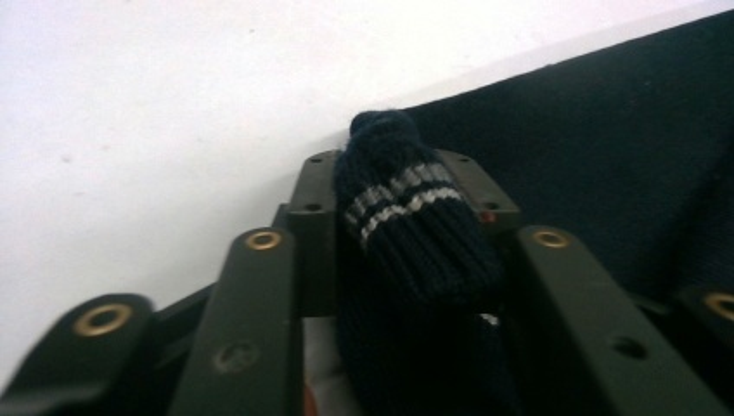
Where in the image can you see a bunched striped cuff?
(407, 210)

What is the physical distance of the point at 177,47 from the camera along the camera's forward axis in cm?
14.3

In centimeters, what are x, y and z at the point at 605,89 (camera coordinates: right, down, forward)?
(11.2, -5.5, 17.3)

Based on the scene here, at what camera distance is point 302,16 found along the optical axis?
0.506 feet

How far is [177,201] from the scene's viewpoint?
0.433 ft

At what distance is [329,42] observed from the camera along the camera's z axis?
155 millimetres

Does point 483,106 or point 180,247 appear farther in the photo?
point 483,106

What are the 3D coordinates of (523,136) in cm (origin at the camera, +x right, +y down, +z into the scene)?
(6.9, -3.1, 16.2)

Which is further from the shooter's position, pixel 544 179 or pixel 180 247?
pixel 544 179

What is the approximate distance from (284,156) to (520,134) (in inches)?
3.96

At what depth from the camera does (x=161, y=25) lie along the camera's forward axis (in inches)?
5.63

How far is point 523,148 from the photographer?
0.531 feet

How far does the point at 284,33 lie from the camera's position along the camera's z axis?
5.97 inches

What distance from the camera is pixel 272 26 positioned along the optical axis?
15.1 cm
